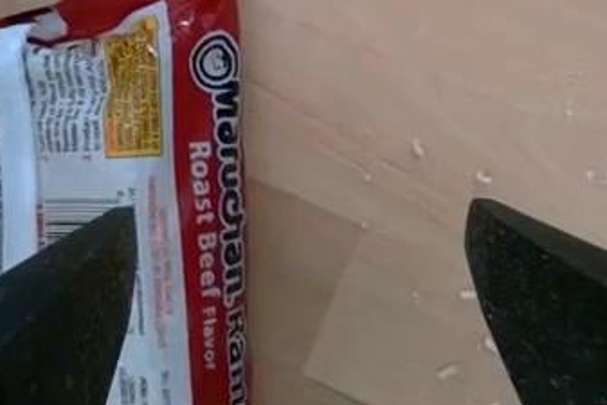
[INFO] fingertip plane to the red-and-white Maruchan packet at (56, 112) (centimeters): 5.6
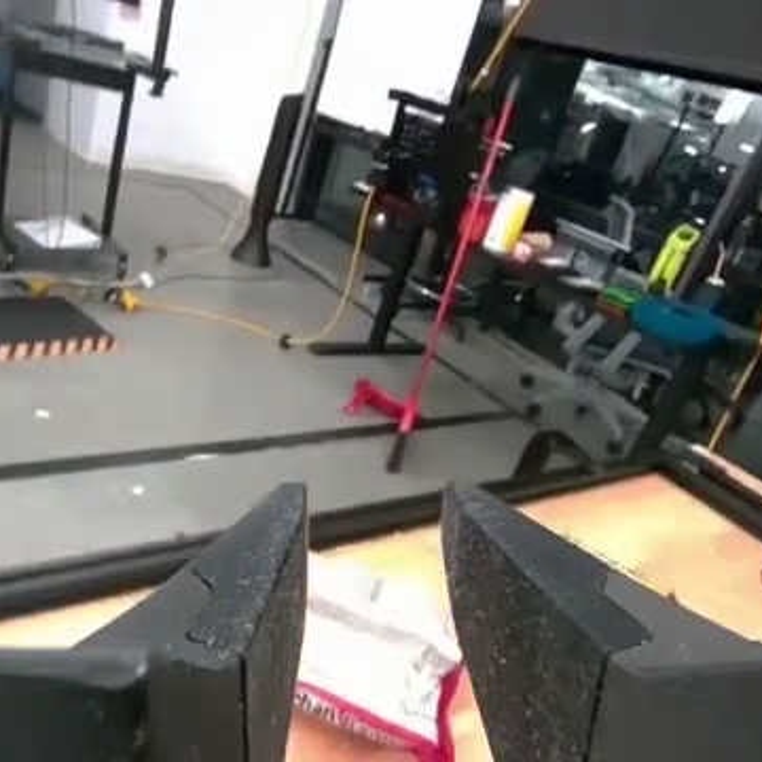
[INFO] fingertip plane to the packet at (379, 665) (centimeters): 20.6
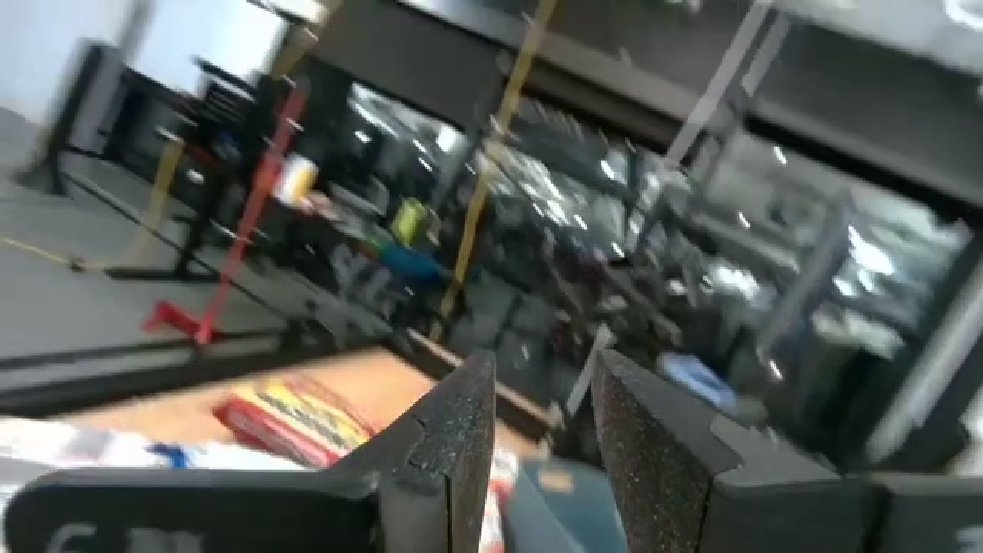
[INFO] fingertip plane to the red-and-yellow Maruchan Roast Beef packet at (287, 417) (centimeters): 22.8
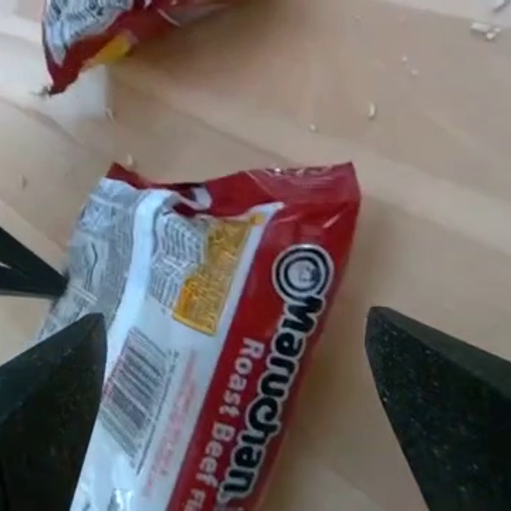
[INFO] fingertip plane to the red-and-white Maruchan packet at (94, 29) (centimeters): 11.4
